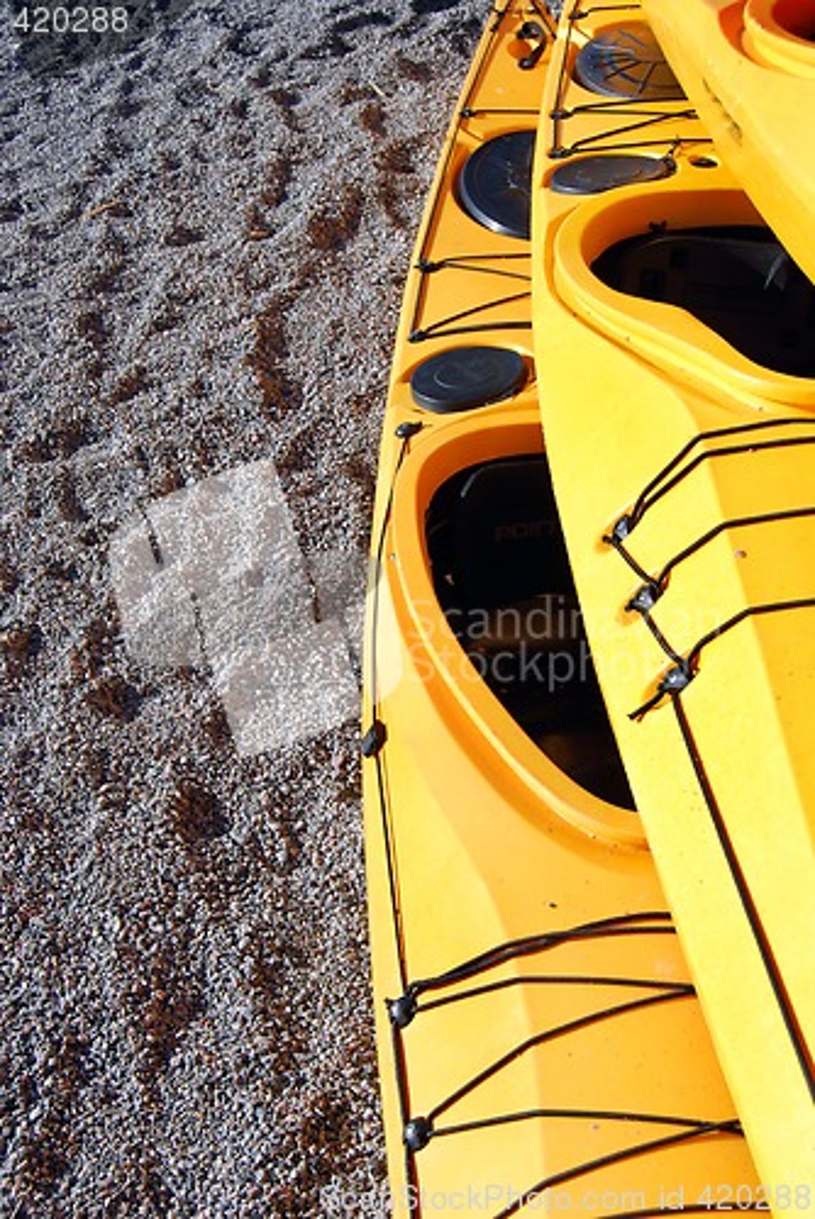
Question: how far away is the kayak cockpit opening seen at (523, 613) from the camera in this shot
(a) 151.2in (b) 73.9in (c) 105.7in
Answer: (a) 151.2in

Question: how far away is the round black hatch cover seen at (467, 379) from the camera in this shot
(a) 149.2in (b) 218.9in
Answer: (a) 149.2in

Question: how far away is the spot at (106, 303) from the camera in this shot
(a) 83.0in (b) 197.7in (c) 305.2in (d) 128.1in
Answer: (b) 197.7in

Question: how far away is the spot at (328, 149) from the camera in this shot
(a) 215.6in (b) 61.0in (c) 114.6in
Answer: (a) 215.6in

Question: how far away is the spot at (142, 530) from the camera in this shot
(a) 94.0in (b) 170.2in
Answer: (b) 170.2in

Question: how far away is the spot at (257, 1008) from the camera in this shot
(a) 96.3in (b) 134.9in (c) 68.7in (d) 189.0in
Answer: (b) 134.9in

